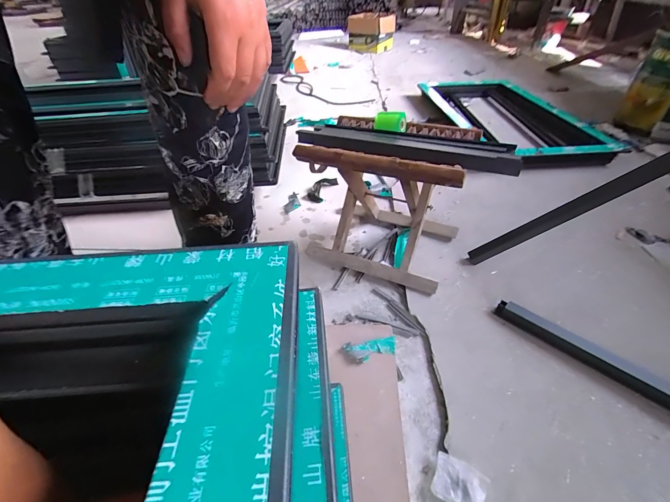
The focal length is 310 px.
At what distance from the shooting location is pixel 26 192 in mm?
414

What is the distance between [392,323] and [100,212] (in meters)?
0.88

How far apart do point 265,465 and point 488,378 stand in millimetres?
523

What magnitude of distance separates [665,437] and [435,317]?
0.36 meters

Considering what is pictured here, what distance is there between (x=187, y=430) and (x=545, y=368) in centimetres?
60.7

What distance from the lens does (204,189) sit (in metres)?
0.45

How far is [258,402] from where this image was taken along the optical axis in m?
0.13

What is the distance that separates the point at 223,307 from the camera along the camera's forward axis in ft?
0.54

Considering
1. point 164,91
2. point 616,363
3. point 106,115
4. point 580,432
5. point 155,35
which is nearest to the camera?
point 155,35

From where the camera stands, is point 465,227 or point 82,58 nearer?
point 465,227

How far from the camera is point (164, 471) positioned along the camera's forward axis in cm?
11.1

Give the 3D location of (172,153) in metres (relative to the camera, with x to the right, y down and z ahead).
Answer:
(-0.214, -0.129, 0.416)

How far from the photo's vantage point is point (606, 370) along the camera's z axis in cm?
52.0

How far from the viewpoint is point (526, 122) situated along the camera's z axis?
1365mm

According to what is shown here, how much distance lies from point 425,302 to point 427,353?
115 millimetres

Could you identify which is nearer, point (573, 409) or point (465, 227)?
point (573, 409)

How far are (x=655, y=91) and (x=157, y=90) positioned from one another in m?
1.71

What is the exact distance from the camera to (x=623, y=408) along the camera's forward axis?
48.6 cm

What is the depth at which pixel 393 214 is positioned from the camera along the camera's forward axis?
86.7 cm

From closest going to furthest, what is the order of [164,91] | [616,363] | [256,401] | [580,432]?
1. [256,401]
2. [164,91]
3. [580,432]
4. [616,363]

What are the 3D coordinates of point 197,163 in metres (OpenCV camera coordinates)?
(-0.180, -0.114, 0.413)

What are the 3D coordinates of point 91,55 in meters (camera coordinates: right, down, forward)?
(-1.270, -1.020, 1.654)

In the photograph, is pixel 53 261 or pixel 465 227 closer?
pixel 53 261
